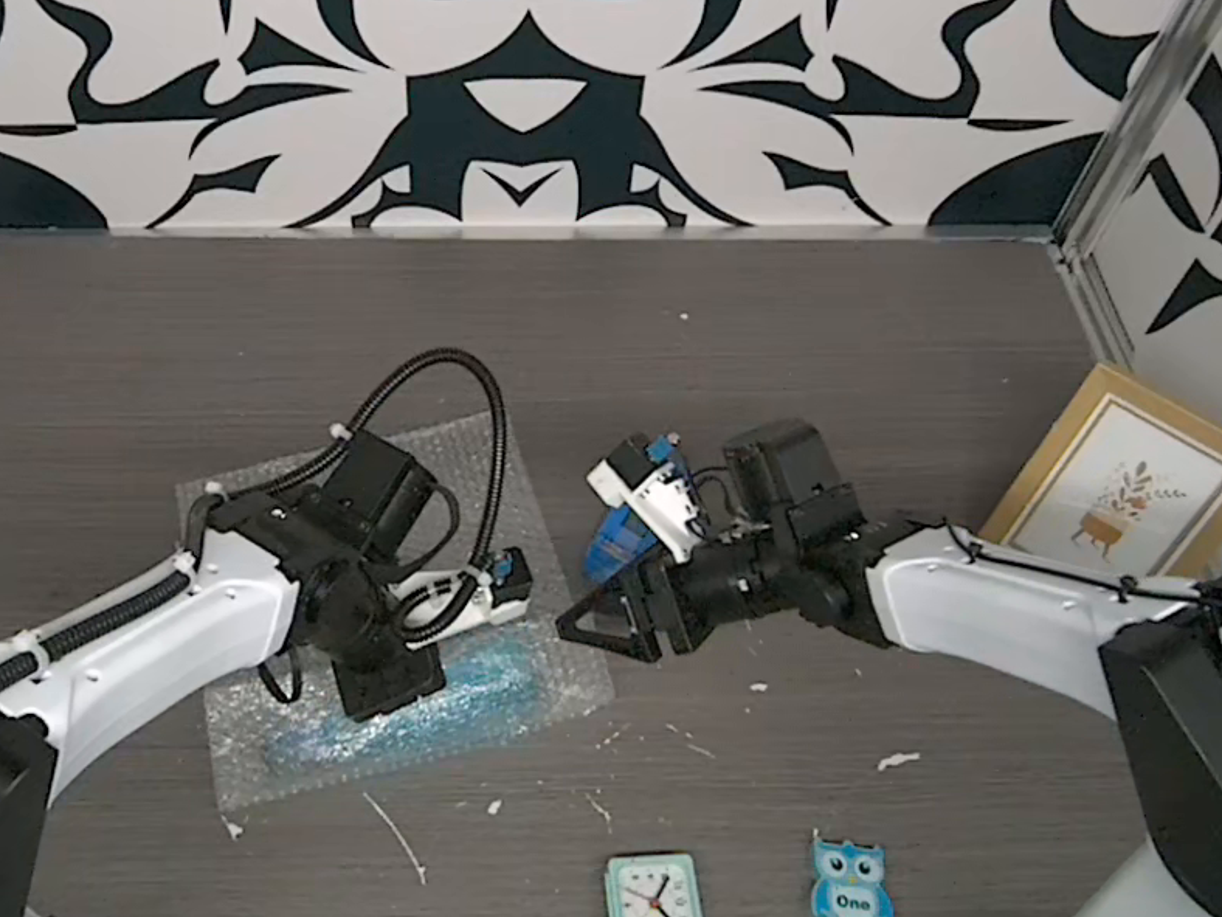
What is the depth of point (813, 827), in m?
0.858
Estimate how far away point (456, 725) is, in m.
0.859
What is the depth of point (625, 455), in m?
0.825
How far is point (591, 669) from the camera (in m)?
0.866
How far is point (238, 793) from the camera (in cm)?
84.2
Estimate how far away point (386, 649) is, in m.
0.761
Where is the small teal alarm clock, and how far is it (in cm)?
(653, 894), 80.7 cm
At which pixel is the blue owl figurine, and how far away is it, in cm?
(852, 899), 81.2 cm
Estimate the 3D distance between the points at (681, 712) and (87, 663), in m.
0.540
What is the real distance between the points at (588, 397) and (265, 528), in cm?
51.0
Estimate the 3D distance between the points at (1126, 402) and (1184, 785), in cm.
49.1
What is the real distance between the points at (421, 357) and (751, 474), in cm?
22.9
